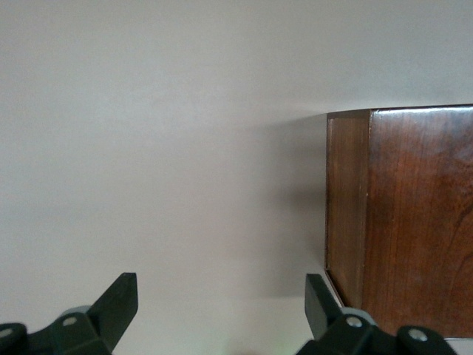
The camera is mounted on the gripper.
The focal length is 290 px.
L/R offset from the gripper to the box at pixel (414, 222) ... right 25 centimetres
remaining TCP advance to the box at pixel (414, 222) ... 23 centimetres
